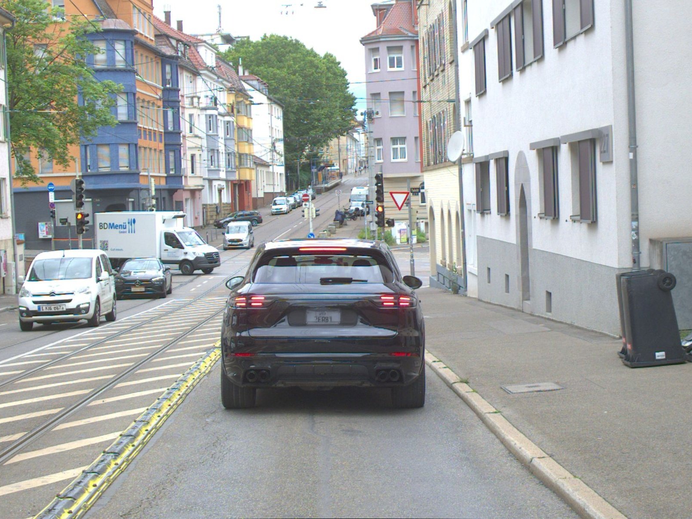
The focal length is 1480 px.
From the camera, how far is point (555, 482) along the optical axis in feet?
32.2

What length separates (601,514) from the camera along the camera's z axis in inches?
332

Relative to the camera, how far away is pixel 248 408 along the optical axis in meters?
14.0

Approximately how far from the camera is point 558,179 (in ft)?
86.3

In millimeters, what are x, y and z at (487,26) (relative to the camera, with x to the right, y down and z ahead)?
(3507, -5737, 36690)

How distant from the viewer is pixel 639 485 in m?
9.37

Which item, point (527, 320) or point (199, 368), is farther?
point (527, 320)

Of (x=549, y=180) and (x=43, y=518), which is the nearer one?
(x=43, y=518)

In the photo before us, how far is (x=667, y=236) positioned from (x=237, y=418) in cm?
867

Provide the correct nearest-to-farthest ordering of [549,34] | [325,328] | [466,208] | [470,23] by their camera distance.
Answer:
[325,328]
[549,34]
[470,23]
[466,208]

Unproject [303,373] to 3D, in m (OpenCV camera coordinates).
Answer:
(-0.38, 1.02, 13.36)

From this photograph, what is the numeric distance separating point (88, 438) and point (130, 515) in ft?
13.5

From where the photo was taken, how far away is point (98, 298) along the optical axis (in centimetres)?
3325

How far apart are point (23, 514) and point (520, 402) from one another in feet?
21.7

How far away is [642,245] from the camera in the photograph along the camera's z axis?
2057 cm

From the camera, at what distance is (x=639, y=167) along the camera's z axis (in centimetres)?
2051

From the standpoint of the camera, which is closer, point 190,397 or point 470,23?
point 190,397

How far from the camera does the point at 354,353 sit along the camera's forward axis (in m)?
13.3

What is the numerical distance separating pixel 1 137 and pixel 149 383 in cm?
3960

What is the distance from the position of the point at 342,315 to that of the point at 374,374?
62 cm

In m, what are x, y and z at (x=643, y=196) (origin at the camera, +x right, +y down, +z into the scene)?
(4.13, -0.87, 20.54)

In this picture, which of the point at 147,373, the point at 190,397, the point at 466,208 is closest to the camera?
the point at 190,397

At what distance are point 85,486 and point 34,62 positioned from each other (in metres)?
54.5
